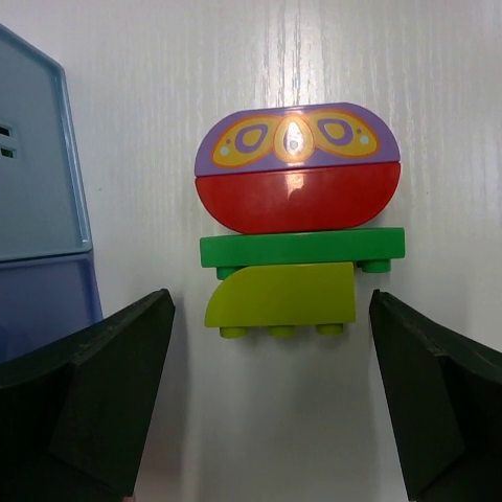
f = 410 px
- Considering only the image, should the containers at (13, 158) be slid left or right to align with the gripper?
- Right
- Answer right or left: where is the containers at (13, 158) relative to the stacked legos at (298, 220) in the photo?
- Left
